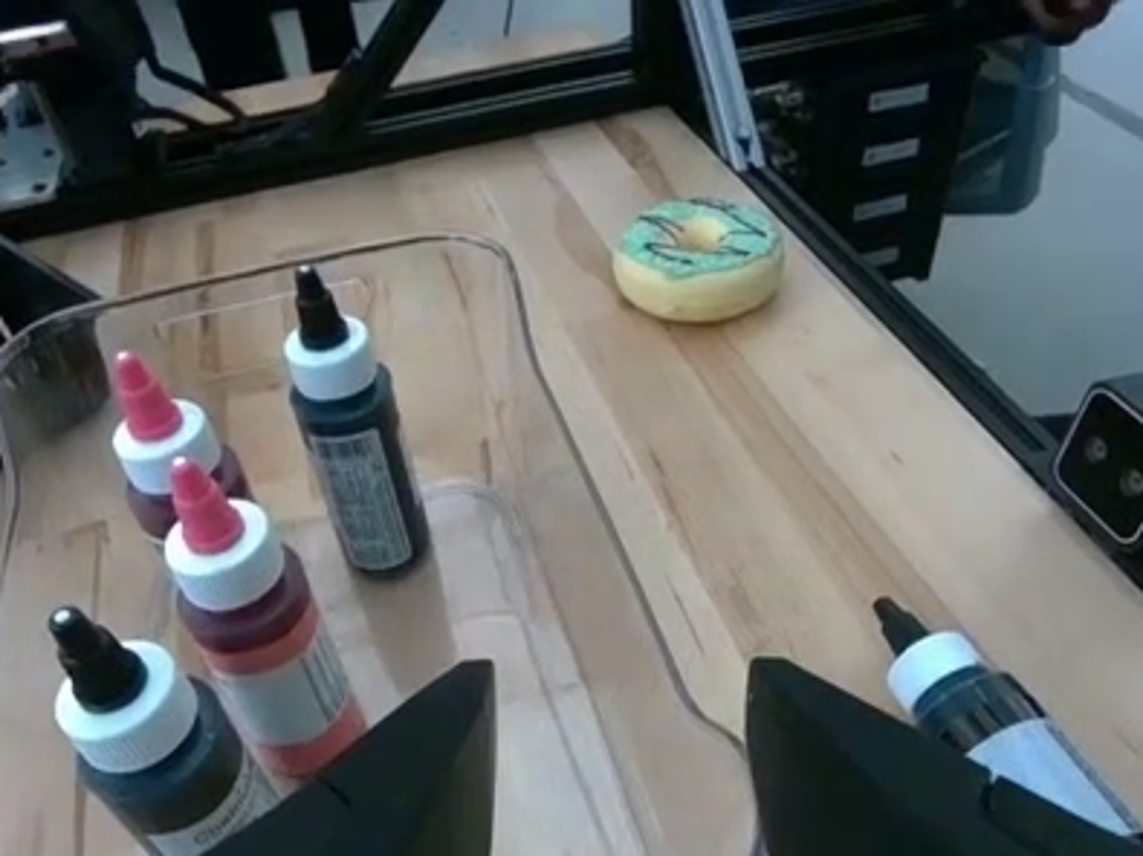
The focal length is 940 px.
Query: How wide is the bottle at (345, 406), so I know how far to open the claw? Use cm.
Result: Roughly 3.2 centimeters.
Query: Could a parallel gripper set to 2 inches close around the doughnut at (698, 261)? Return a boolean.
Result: False
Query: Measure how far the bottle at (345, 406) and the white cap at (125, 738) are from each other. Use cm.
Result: Roughly 13.0 centimeters in a straight line.
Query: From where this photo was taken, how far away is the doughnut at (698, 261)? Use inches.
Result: It's 17.3 inches away.
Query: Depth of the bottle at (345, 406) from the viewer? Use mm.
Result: Estimated at 299 millimeters.
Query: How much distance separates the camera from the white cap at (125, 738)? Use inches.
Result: I'd say 8.1 inches.
